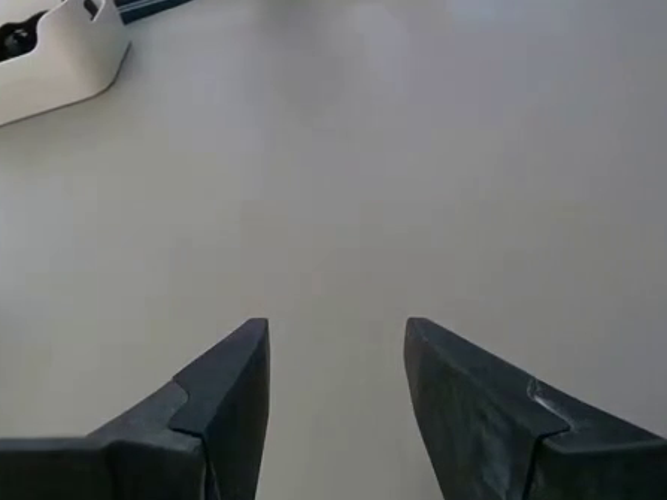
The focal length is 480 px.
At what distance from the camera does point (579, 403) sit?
0.070 m

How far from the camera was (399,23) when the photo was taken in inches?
15.38

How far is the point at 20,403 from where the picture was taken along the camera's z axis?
0.233 metres

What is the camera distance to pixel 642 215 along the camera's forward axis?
0.226 m

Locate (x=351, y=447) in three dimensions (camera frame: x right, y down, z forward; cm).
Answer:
(0.7, 7.6, 18.6)

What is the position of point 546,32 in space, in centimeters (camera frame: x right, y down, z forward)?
(14.1, -14.5, 33.4)

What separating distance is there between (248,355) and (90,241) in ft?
0.868

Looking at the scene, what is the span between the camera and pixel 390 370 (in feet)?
0.668

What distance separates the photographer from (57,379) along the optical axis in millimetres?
237

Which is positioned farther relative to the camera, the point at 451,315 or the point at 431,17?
the point at 431,17

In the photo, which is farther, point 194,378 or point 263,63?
point 263,63

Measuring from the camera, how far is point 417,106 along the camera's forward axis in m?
0.315

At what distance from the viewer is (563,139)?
0.267 meters

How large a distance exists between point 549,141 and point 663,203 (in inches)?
2.53

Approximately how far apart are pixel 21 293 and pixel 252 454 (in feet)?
0.889

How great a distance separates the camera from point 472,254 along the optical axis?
0.233 metres

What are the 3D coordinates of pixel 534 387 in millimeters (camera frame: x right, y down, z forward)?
(30, 21, 75)

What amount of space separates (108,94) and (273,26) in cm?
16.7

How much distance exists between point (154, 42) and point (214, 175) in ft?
0.862

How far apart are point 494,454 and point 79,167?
0.383 m

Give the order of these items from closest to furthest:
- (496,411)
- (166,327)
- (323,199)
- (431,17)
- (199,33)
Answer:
(496,411) → (166,327) → (323,199) → (431,17) → (199,33)

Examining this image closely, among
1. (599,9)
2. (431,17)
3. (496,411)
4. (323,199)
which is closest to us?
(496,411)

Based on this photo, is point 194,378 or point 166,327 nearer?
point 194,378
